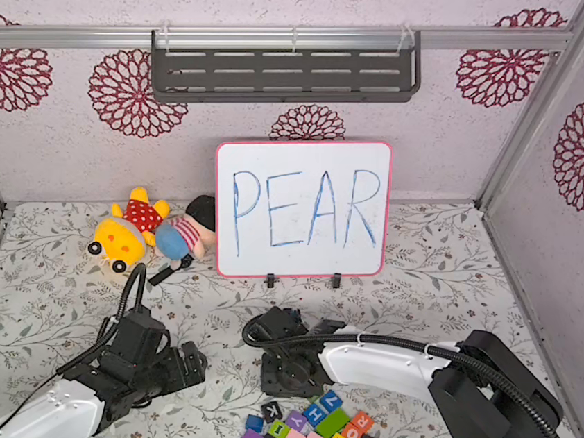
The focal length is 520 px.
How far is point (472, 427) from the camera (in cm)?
49.3
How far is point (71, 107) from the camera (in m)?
1.075
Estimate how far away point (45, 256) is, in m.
1.139
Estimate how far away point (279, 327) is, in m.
0.754
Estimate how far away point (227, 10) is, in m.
0.925
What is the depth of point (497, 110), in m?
1.099
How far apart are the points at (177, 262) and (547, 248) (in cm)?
76.7
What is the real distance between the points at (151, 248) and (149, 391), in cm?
44.5
